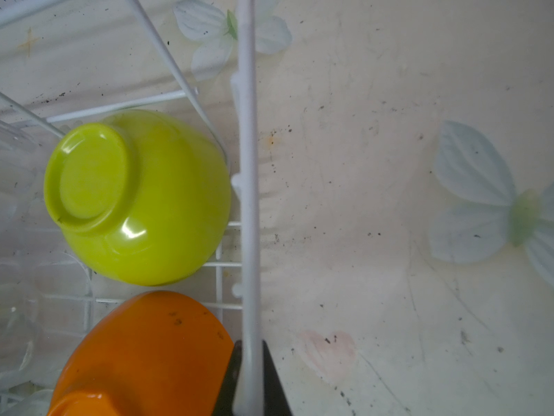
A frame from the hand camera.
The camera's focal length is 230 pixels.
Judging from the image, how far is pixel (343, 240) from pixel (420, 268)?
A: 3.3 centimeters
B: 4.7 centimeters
B
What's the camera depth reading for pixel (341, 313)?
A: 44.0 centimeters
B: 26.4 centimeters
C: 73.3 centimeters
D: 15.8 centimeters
D
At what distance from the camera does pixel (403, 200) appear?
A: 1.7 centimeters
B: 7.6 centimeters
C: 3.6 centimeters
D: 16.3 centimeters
D
